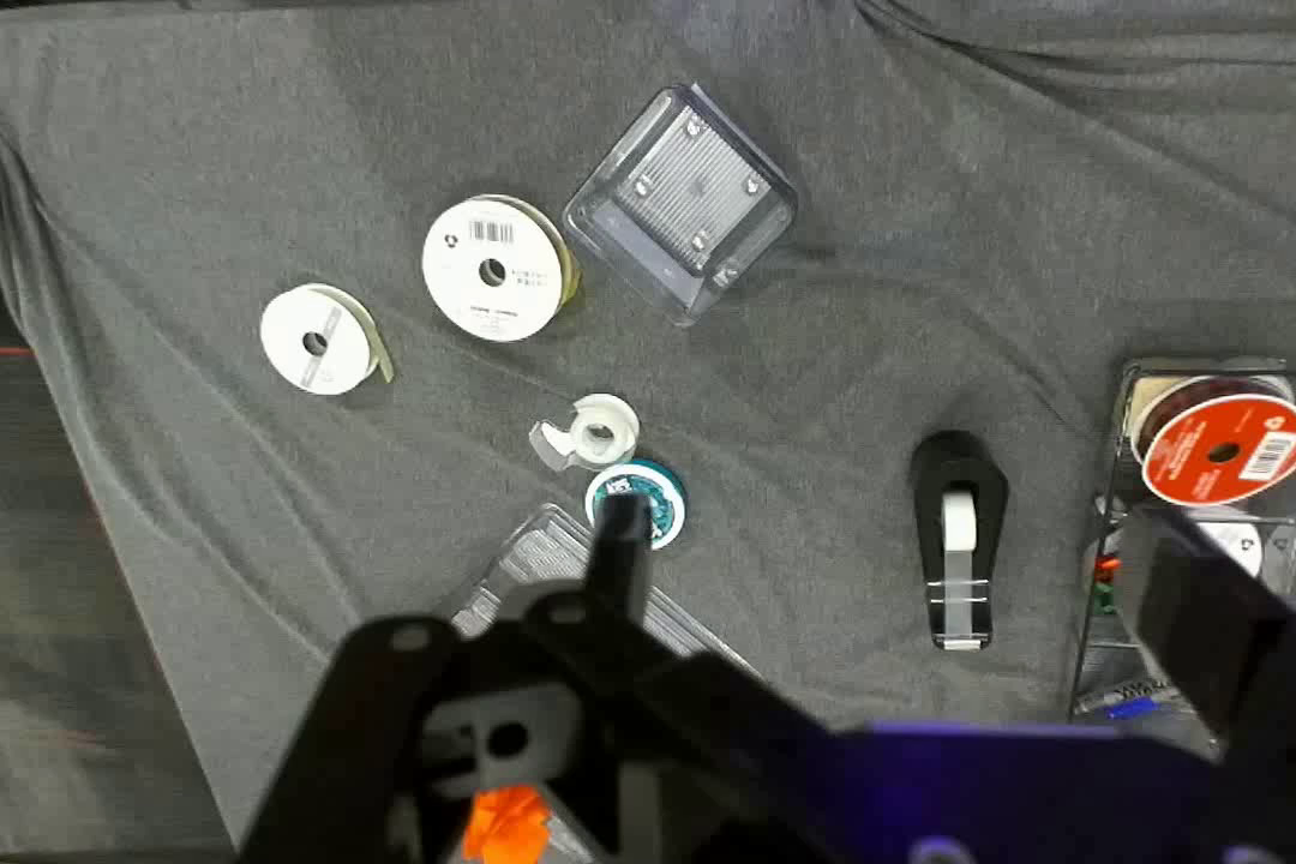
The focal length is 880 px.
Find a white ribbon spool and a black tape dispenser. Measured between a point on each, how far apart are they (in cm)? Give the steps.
White ribbon spool: at (466, 269), depth ≈ 62.9 cm
Black tape dispenser: at (959, 552), depth ≈ 61.3 cm
Gap in the image plane ≈ 40.2 cm
Depth gap = 62.9 - 61.3 = 1.6 cm
Distance = sqrt(gap in the image plane^2 + depth gap^2) = sqrt(40.2^2 + 1.6^2) = 40.2 cm
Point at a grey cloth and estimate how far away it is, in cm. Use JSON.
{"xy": [861, 384], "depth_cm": 64.7}
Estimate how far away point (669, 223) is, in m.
0.60
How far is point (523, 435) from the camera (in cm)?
70.2
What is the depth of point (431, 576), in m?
0.78
